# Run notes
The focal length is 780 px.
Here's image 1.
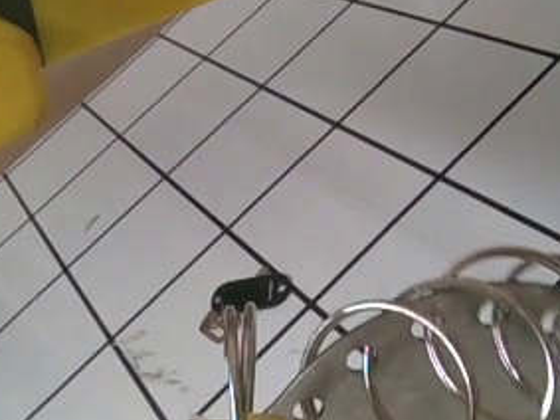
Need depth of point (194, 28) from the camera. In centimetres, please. Around 72.0 cm.
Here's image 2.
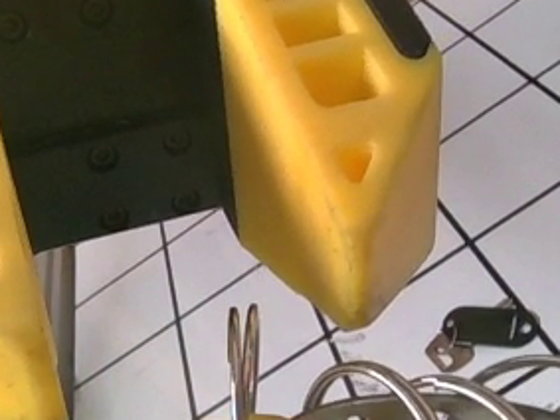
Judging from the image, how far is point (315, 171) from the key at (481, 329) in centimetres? Around 34.0 cm.
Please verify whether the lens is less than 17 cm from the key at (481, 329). No.
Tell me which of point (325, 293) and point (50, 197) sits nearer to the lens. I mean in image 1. Point (325, 293).
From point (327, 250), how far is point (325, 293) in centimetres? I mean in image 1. Around 3.0 cm.
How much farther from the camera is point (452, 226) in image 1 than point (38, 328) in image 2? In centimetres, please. 33.0 cm.
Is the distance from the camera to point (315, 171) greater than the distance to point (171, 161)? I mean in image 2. No.
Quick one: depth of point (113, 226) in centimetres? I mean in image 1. Around 57.1 cm.
